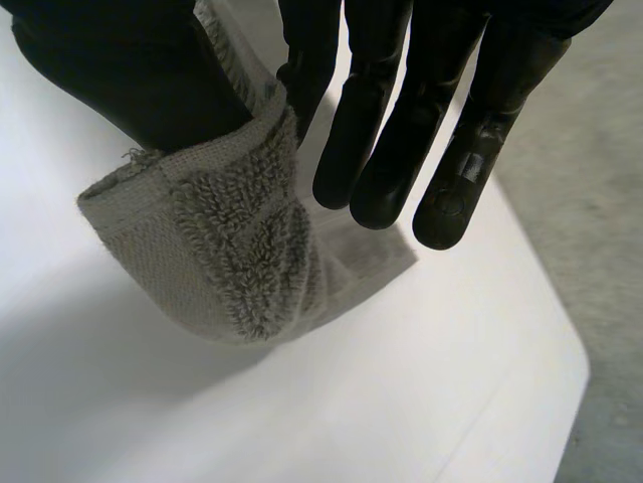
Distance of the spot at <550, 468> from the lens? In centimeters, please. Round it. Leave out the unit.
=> 54
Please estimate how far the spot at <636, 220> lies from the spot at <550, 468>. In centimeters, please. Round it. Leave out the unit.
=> 37
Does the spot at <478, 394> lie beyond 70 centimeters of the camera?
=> No.
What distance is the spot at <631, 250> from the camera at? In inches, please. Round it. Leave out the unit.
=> 23
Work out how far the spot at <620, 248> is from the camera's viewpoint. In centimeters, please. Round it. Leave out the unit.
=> 59
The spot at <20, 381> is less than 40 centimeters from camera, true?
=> Yes.
